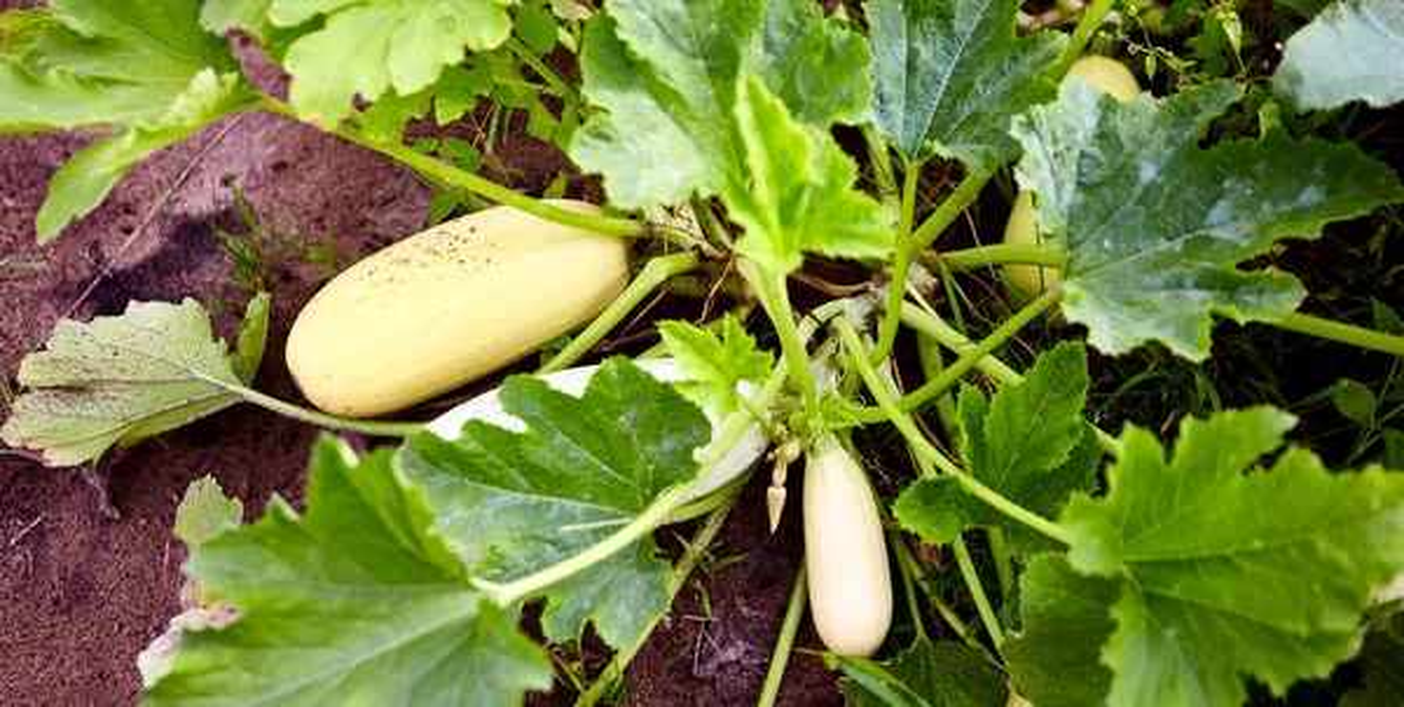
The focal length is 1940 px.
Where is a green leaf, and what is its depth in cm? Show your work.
Location: (567, 492)
Opposite edges: (438, 518), (696, 464)
Size in the image = √((696 - 438)² + (518 - 464)²) = 264 px
Actual size ≈ 16.0 cm
Depth = focal length · actual size / size in the image = 1940 · 16.0 / 264 = 117.6 cm
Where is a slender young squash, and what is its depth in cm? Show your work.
Location: (576, 389)
Opposite edges: (434, 420), (768, 441)
Size in the image = √((768 - 434)² + (441 - 420)²) = 335 px
Actual size ≈ 23.1 cm
Depth = focal length · actual size / size in the image = 1940 · 23.1 / 335 = 133.8 cm
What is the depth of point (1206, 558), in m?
1.08
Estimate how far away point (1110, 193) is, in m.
1.20
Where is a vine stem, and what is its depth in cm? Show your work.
Location: (473, 181)
Opposite edges: (263, 106), (647, 232)
Size in the image = √((647 - 263)² + (232 - 106)²) = 404 px
Actual size ≈ 26.7 cm
Depth = focal length · actual size / size in the image = 1940 · 26.7 / 404 = 128.2 cm
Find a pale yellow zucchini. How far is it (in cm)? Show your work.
Location: (450, 307)
Opposite edges: (288, 368), (625, 242)
Size in the image = √((625 - 288)² + (368 - 242)²) = 360 px
Actual size ≈ 25.8 cm
Depth = focal length · actual size / size in the image = 1940 · 25.8 / 360 = 139.0 cm
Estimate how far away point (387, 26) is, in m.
1.16
